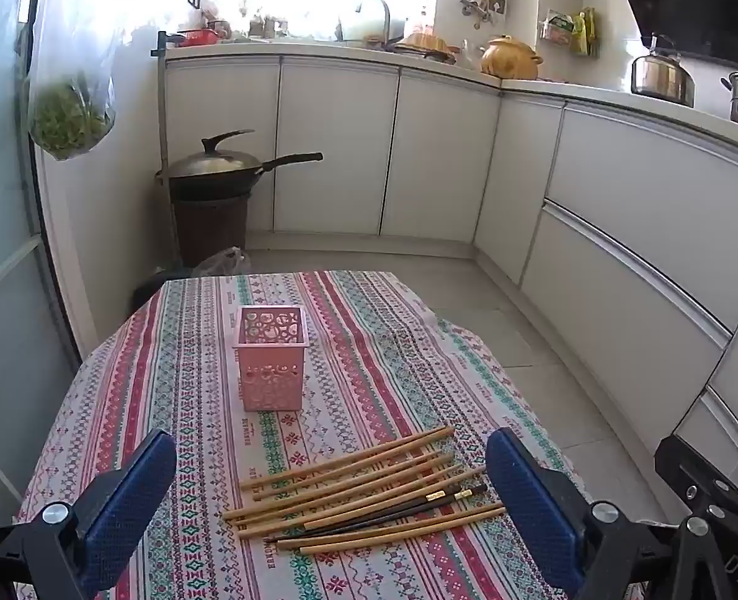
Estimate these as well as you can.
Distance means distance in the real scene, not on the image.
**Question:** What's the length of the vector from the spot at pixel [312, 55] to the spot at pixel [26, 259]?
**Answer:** 1089 millimeters

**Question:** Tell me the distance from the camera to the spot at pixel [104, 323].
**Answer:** 760 millimeters

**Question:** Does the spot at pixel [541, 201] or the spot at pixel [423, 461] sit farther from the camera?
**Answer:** the spot at pixel [541, 201]

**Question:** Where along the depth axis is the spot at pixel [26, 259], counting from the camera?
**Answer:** 329 millimeters

